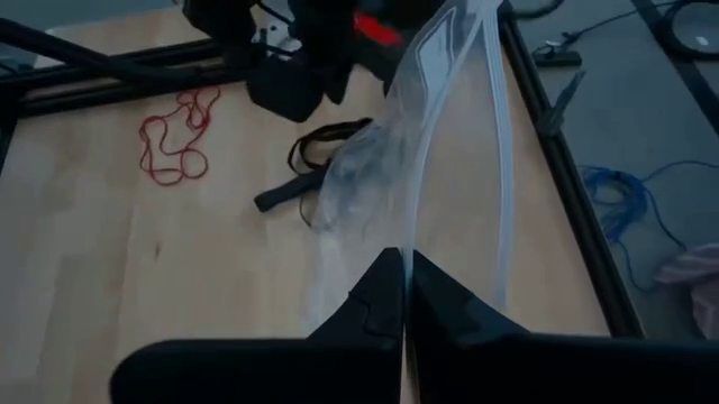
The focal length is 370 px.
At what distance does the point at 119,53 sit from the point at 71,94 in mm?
98

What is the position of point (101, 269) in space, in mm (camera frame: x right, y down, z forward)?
(-314, 80, 433)

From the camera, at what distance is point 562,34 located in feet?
4.749

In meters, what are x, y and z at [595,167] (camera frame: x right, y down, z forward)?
(0.773, -0.119, 1.199)

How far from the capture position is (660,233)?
1.095 meters

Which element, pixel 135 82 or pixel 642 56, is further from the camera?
pixel 642 56

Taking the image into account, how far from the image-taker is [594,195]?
1162 mm

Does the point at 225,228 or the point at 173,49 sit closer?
the point at 225,228

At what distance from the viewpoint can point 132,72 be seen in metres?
0.494

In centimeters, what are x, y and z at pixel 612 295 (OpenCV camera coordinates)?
(25.0, 9.2, 36.2)

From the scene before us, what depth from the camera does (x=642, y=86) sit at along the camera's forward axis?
51.70 inches

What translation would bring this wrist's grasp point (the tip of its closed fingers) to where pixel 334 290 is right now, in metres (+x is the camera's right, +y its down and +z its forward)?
(-0.042, 0.075, 0.286)

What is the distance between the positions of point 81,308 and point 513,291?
486 mm

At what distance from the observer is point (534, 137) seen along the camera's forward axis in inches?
17.68

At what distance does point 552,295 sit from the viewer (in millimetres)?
376

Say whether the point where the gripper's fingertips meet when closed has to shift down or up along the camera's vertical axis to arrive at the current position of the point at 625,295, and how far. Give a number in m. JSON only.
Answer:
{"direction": "down", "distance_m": 0.073}

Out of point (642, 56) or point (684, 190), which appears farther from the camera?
point (642, 56)

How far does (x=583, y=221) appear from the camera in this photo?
391 mm

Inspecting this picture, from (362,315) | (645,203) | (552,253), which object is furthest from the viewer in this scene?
(645,203)

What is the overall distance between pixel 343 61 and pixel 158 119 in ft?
1.064

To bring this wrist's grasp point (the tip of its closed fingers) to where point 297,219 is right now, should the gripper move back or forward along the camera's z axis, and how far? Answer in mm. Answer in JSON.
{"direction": "forward", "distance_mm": 326}

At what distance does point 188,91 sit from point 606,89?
1417 millimetres

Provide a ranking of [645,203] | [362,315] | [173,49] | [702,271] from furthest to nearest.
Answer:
[645,203], [702,271], [173,49], [362,315]

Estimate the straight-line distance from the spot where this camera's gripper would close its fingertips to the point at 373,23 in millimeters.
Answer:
259

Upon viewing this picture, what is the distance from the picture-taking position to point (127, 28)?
0.593 meters

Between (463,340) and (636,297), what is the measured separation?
125.8 cm

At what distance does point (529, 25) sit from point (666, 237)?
951mm
